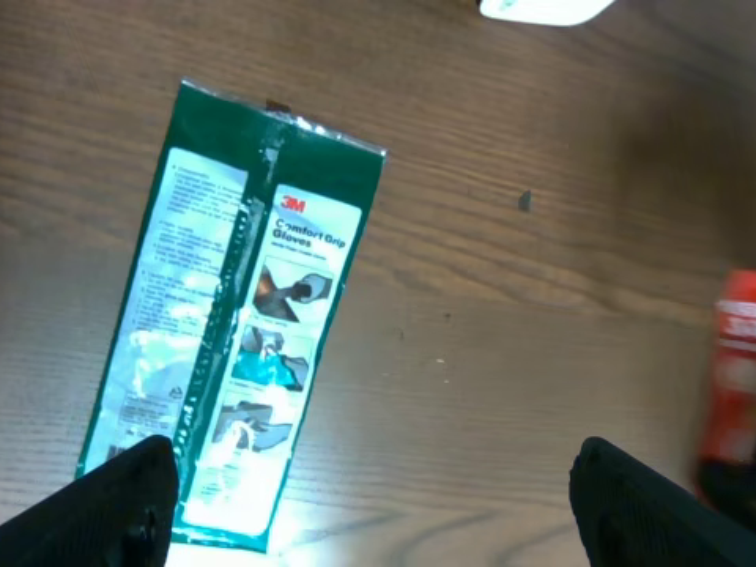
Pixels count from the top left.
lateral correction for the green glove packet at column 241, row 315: left
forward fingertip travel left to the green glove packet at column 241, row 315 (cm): 22.2
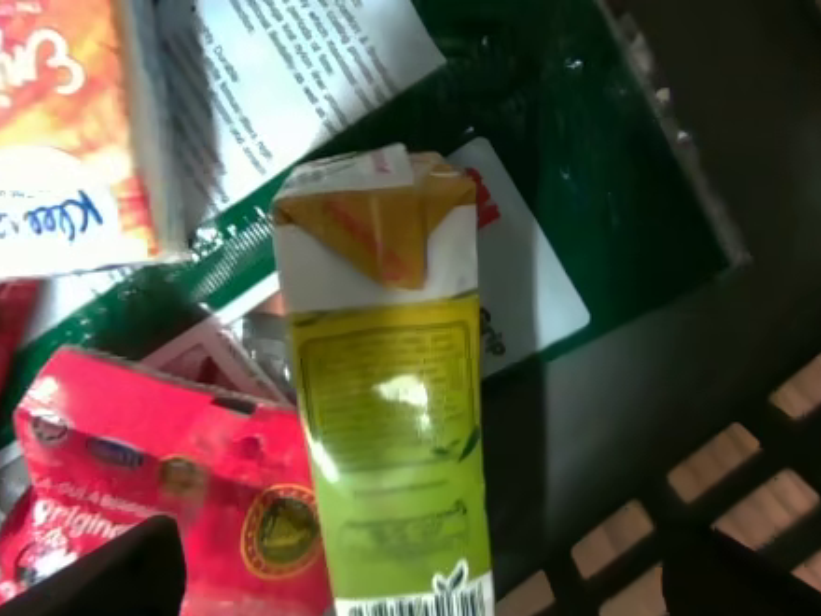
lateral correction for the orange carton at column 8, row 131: left
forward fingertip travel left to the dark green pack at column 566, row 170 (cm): 9.0
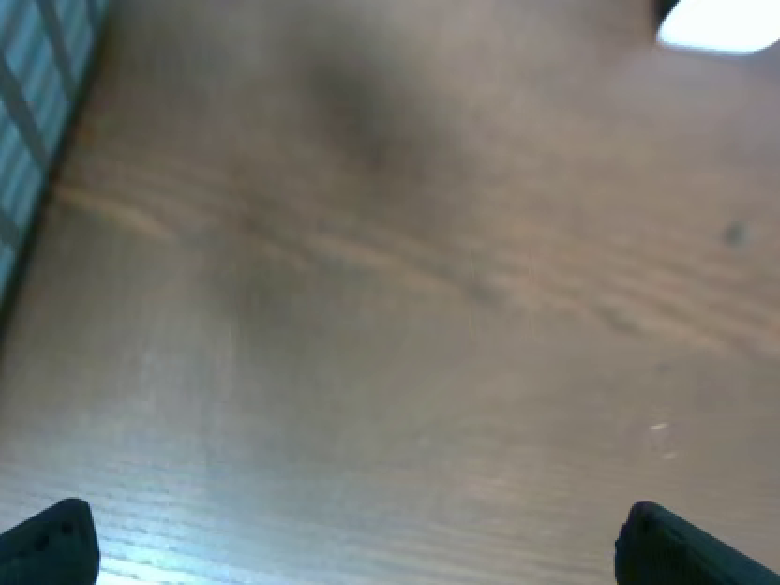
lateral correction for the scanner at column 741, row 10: right
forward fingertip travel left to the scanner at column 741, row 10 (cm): 35.0
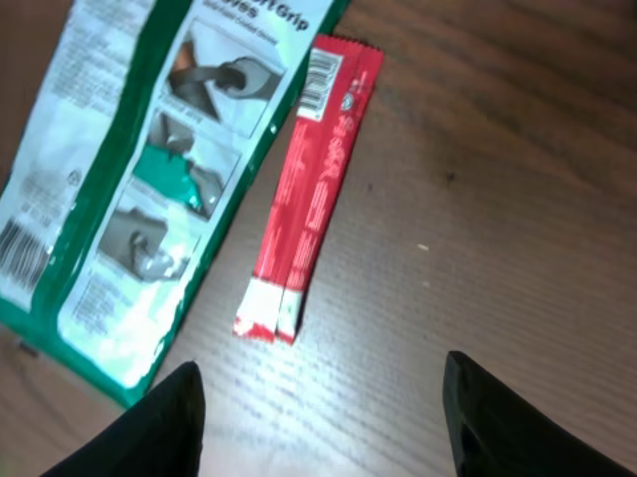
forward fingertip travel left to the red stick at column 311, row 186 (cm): 12.9
